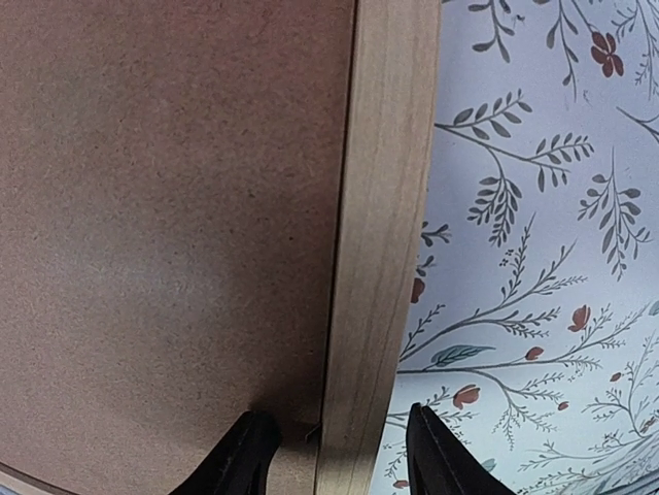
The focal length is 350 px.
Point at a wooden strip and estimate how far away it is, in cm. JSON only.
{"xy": [396, 35], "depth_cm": 6.4}
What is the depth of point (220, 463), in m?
0.06
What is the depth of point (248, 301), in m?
0.08
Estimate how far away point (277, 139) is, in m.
0.07
